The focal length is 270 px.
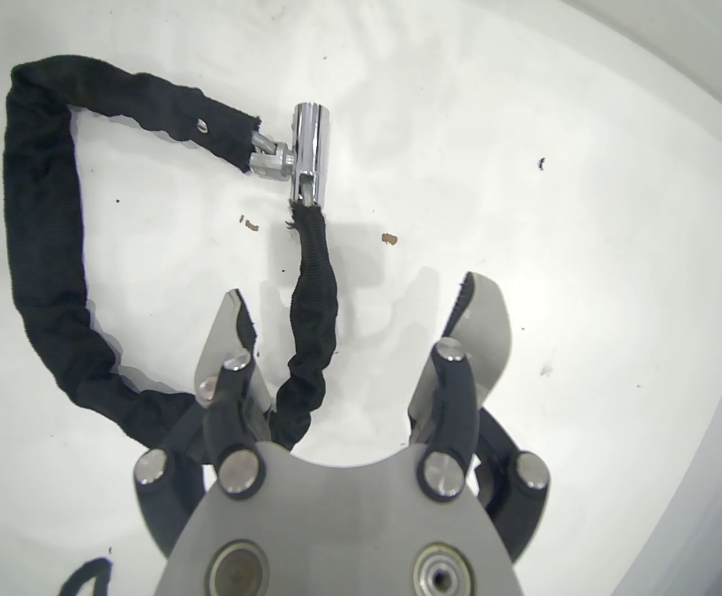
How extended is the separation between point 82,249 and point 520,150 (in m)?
0.27

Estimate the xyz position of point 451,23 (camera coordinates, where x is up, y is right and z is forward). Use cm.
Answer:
(15.3, 6.0, 14.3)

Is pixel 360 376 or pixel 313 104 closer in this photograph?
pixel 313 104

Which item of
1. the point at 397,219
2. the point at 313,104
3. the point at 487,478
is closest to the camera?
the point at 487,478

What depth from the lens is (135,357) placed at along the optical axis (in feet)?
0.54

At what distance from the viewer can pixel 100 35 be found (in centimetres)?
13.8

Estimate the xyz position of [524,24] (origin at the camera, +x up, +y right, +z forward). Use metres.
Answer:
(0.157, 0.106, 0.143)

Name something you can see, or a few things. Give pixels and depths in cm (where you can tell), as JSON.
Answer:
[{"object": "chrome cylinder", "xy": [308, 150], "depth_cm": 13.7}, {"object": "black-sleeved chain", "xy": [45, 224]}]

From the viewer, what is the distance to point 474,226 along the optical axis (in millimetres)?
159

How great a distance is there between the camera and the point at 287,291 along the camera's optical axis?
6.36 inches

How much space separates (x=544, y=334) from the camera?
0.17m

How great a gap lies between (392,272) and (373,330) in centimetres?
3.7

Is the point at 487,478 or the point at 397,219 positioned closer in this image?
the point at 487,478

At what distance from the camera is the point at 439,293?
0.16 meters

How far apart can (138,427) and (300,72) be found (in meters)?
0.22

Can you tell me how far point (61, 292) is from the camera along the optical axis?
0.14m

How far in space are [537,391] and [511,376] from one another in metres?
0.02

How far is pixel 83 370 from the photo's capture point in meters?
0.14
